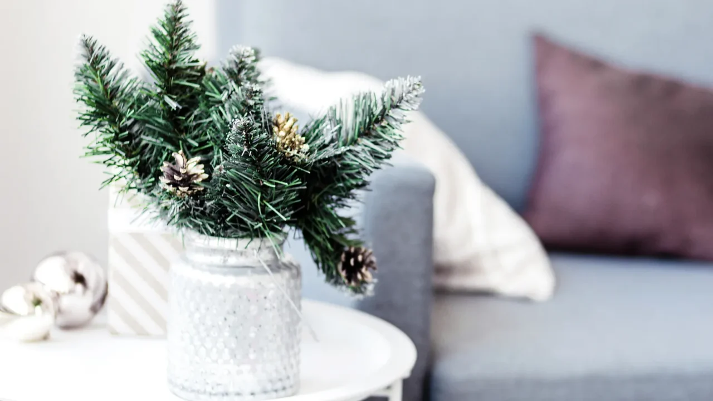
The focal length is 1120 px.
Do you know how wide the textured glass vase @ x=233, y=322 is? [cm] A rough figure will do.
Roughly 12 cm.
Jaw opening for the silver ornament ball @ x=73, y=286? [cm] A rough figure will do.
9 cm wide.
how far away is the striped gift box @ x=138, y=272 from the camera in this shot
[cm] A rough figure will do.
Roughly 131 cm from the viewpoint.
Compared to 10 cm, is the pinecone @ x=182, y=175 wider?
no
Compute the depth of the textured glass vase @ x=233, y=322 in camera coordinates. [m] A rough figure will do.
About 1.05 m.
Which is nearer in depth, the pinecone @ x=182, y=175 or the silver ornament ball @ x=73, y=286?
The pinecone is closest.
